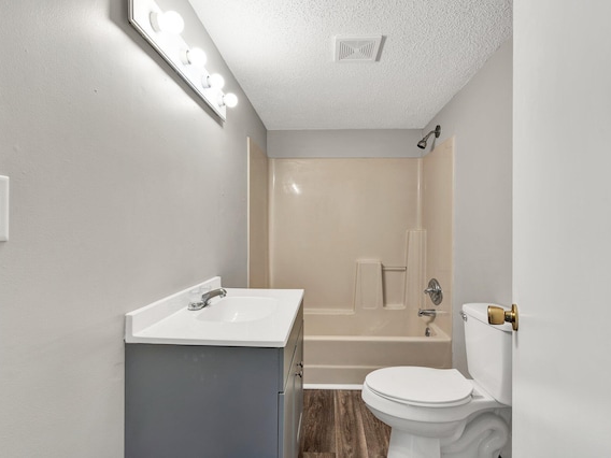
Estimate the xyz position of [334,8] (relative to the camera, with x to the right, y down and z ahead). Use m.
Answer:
(0.13, -0.96, 1.43)

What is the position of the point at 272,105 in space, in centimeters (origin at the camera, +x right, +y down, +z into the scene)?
(-26, -99, 264)

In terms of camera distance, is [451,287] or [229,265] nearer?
[229,265]

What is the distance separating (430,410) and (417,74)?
189 centimetres

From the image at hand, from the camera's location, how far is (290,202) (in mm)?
3371

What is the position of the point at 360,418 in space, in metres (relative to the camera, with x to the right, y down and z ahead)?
(0.36, 1.23, 2.12)

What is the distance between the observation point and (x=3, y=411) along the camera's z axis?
633mm

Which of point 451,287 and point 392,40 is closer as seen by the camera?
point 392,40

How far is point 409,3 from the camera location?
1.39m

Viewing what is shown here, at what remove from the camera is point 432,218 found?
114 inches

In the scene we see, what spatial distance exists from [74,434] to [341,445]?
1.49 m

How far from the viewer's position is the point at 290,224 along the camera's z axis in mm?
3365

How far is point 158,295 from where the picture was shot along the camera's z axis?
1.21 meters

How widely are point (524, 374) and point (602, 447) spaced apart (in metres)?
0.28

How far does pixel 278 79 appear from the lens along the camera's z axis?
7.05ft

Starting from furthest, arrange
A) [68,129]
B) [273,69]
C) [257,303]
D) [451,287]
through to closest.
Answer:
[451,287] → [273,69] → [257,303] → [68,129]

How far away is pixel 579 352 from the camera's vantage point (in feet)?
1.72

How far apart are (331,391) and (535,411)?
79.8 inches

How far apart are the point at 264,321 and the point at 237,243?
3.63 feet

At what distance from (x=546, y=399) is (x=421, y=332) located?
2528mm

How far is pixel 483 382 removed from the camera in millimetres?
1528

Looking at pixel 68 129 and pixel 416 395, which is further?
pixel 416 395

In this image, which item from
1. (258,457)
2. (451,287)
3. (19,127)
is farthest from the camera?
(451,287)
